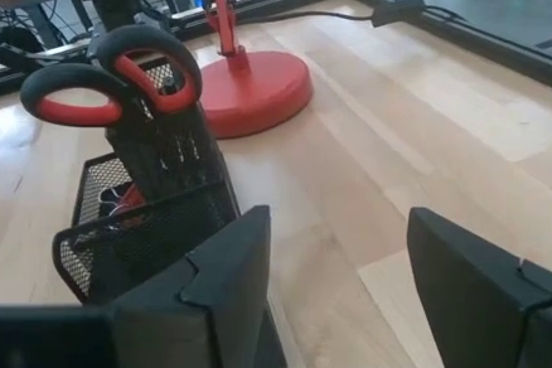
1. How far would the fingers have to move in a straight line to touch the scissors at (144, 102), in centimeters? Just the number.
14.3
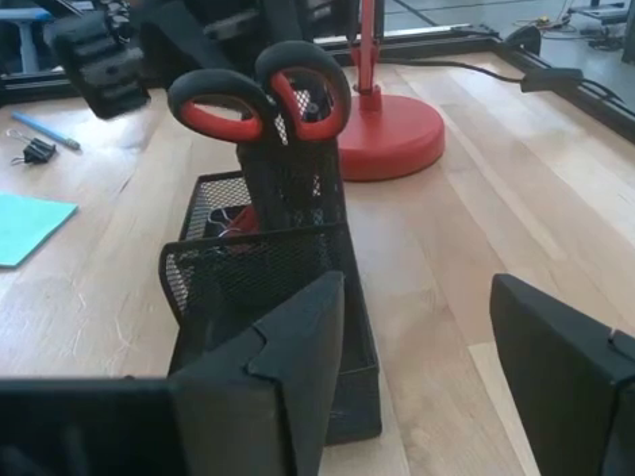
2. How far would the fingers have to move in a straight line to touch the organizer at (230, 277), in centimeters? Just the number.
17.8
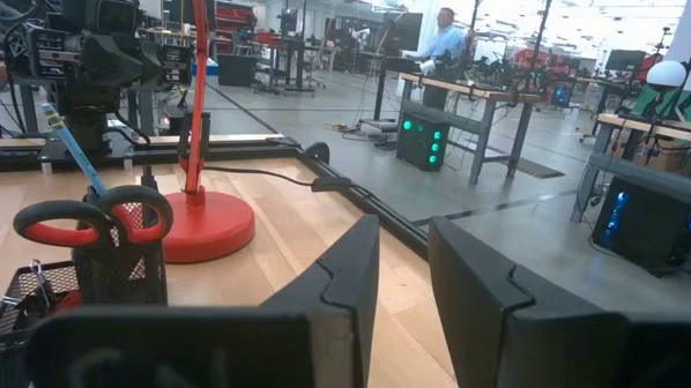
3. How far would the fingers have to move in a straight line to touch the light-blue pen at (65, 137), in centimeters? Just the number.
29.8
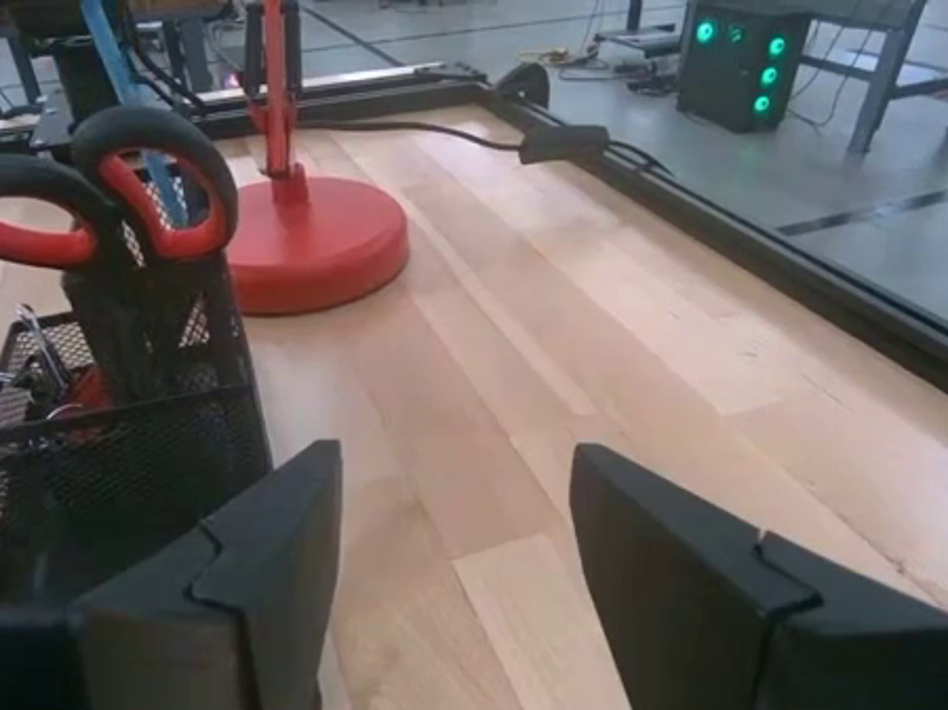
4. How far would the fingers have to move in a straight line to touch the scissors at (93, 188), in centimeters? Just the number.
13.1
